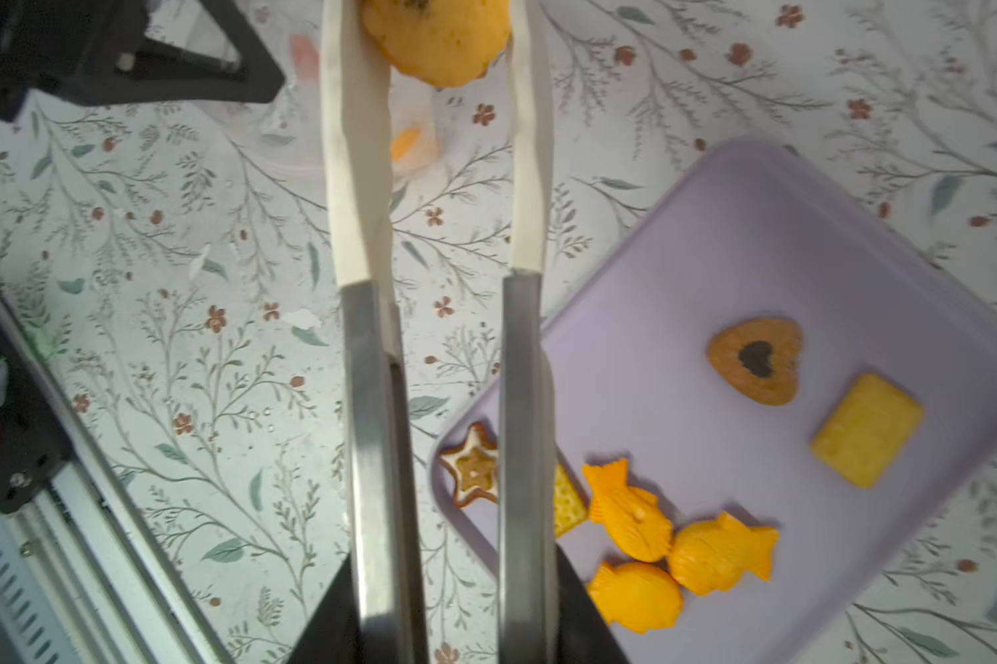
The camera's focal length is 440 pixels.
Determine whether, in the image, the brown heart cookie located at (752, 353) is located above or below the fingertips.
Above
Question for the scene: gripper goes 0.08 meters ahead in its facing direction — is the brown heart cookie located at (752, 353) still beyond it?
Yes
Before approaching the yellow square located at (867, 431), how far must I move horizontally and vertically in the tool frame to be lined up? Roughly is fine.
0.24 meters right, then 0.08 meters down
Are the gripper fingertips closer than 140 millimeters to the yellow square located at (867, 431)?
No
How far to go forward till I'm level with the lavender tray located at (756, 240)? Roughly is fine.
0.22 meters
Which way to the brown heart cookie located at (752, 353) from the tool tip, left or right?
Right
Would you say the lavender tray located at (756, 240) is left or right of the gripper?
Right
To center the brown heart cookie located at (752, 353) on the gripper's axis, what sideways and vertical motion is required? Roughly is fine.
0.18 meters right, then 0.05 meters down
